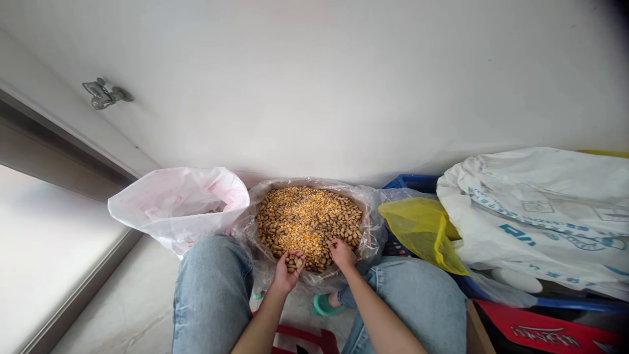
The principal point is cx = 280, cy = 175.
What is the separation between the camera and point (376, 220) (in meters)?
0.560

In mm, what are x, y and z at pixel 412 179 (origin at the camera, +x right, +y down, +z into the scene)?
(520, 19, 610)

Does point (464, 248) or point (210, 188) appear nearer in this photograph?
point (464, 248)

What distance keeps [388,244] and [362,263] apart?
0.229 metres

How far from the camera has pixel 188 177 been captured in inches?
24.16

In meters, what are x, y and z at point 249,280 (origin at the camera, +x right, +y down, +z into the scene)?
(-0.076, 0.338, 0.375)

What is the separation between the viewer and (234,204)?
1.910ft

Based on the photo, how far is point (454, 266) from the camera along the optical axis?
0.363m

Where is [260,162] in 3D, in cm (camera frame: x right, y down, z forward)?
(-8.8, -7.5, 67.3)

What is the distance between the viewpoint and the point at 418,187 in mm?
648

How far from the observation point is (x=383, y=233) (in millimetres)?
550

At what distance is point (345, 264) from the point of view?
1.373ft

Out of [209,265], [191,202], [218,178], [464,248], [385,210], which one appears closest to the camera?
[209,265]

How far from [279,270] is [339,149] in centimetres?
55.8

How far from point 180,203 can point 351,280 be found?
2.685 feet

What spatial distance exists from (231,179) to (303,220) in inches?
14.07

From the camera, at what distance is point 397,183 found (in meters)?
0.597

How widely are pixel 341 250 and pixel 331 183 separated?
13.84 inches

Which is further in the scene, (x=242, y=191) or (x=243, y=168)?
(x=243, y=168)

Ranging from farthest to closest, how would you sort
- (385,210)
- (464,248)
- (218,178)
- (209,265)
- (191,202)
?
(191,202) > (218,178) > (385,210) > (464,248) > (209,265)

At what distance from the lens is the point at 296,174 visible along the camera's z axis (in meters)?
0.727

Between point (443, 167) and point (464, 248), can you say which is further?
point (443, 167)

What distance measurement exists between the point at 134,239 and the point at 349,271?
3.090 feet
